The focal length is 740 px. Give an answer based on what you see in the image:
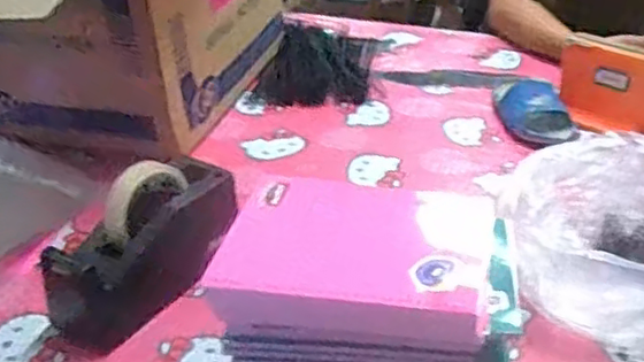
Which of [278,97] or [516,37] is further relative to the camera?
[516,37]

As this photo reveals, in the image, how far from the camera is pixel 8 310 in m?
0.76

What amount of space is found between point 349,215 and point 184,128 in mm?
440

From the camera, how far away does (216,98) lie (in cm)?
105.8

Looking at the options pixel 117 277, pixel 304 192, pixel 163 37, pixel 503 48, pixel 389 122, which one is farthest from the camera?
pixel 503 48

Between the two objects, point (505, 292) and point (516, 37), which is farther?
point (516, 37)

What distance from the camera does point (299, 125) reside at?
1081mm

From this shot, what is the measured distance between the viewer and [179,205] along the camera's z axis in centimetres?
74.0

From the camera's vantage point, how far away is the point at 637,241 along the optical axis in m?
0.78

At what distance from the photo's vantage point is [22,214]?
965 millimetres

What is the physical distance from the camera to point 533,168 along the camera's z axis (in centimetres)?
76.2

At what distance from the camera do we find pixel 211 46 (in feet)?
3.39

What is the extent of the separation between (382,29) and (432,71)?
21.4cm

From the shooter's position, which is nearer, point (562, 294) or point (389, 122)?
point (562, 294)

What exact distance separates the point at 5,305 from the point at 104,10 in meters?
0.36

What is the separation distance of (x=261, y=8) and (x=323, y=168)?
0.34 m

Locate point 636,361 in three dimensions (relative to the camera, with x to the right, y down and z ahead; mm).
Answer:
(287, 165, 643)

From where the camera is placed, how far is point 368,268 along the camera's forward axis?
58.8cm

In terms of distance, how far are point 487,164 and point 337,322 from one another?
460mm

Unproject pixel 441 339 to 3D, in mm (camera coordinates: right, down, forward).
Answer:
(94, 125, 570)

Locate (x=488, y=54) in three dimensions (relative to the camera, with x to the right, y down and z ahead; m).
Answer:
(0.290, -0.221, 1.275)

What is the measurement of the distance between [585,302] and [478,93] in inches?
21.76

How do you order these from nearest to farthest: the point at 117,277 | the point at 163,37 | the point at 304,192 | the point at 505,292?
the point at 505,292, the point at 304,192, the point at 117,277, the point at 163,37
